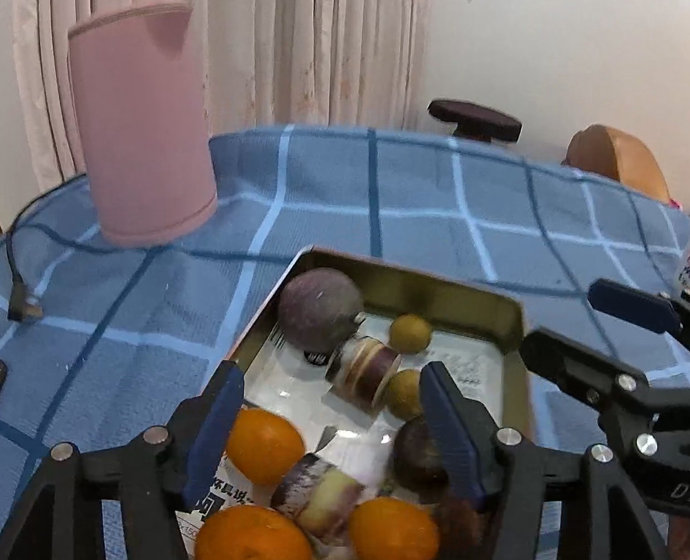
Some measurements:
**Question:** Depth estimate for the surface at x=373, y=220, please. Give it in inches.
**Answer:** 13.7 in

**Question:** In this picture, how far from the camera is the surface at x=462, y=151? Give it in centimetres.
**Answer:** 39.3 cm

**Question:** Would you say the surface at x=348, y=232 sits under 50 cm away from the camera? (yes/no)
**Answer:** Yes

